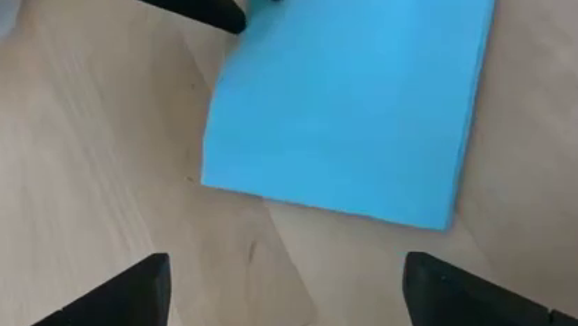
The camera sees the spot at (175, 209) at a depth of 0.159 m.
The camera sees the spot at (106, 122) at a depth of 0.184 m.
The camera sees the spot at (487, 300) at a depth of 0.080 m.
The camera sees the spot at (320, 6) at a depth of 0.143 m.
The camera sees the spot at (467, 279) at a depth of 0.092 m.
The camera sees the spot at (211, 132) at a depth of 0.155 m.
